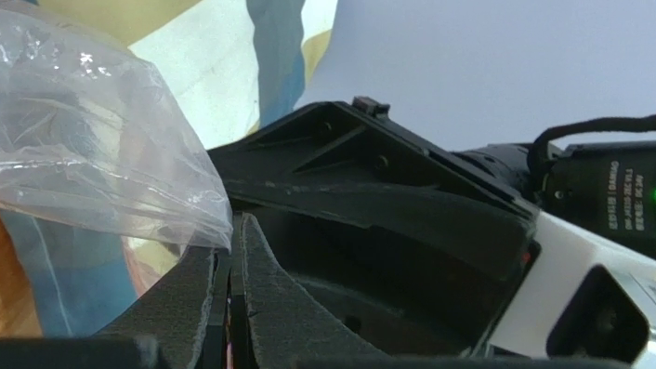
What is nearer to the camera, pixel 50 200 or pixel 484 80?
pixel 50 200

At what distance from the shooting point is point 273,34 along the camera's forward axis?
558mm

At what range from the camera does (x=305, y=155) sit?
234 mm

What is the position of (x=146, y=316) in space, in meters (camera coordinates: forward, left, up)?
(0.081, 0.025, -0.018)

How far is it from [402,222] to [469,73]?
27.25 inches

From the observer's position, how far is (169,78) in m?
0.398

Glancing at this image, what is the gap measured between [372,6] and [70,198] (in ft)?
2.509

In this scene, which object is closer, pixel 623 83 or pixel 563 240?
pixel 563 240

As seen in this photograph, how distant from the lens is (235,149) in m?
0.225

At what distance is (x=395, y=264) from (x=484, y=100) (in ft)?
2.262

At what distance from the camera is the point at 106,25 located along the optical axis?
0.344 meters

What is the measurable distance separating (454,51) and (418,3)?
85 mm

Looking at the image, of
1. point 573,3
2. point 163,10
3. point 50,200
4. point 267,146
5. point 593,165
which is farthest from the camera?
point 573,3

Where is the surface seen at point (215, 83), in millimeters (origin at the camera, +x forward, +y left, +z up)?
(451, 87, 77)

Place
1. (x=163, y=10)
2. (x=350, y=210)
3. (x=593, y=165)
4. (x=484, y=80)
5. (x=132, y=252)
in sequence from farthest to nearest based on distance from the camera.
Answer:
(x=484, y=80) → (x=132, y=252) → (x=163, y=10) → (x=593, y=165) → (x=350, y=210)

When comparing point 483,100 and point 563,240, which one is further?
point 483,100

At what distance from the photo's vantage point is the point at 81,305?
1.384 feet

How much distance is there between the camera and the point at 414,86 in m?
0.895

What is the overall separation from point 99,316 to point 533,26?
64.6 cm

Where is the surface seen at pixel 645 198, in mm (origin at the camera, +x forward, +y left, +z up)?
(272, -129, -5)

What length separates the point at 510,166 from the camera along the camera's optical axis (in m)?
0.309

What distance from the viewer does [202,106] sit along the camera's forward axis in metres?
0.439

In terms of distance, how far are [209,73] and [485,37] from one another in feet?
1.642
